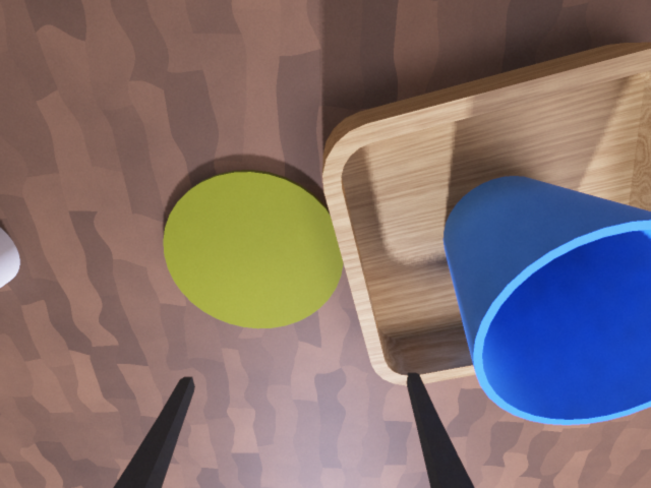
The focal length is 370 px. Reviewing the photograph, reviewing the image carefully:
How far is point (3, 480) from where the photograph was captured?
0.31 metres

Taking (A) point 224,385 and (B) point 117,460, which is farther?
(B) point 117,460

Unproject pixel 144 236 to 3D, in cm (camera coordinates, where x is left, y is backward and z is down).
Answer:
(10.0, -20.3, -0.4)

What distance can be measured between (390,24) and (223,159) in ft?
0.32

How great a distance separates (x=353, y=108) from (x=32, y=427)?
0.33 metres

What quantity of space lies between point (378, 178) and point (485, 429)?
219 mm

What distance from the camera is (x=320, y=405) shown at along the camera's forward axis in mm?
267

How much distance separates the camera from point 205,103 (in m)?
0.17

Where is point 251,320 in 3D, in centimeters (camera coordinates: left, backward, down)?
(4.5, -22.6, 4.7)

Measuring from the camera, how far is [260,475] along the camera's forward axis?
1.005ft

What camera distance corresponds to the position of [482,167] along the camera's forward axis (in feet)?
0.60

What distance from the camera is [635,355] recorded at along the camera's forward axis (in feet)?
0.49

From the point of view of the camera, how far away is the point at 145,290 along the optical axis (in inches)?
8.66

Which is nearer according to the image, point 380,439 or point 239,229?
point 239,229

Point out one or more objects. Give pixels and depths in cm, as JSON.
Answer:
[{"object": "tray", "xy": [460, 159], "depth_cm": 18.1}, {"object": "cup", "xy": [560, 311], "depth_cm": 17.9}, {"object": "coaster", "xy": [252, 249], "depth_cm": 20.3}]

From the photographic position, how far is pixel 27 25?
0.16 meters

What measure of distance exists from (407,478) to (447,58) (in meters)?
0.32

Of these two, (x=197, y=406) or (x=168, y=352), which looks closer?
(x=168, y=352)
